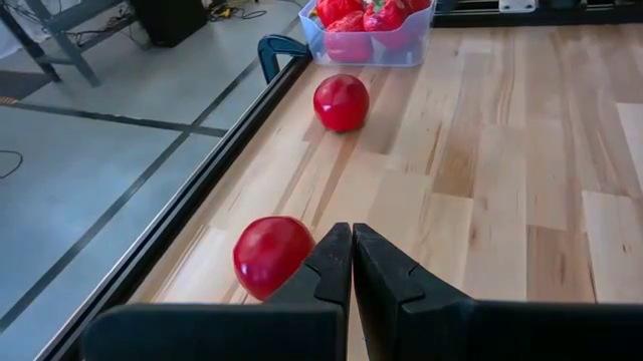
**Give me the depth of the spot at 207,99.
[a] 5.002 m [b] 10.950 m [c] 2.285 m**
c

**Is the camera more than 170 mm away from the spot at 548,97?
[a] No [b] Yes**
b

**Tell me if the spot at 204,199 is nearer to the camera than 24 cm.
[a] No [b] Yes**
a

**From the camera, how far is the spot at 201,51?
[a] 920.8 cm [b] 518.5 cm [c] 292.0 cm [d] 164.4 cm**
c

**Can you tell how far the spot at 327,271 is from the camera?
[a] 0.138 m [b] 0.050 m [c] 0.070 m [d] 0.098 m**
c

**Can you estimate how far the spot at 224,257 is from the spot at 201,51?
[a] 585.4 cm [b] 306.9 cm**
b

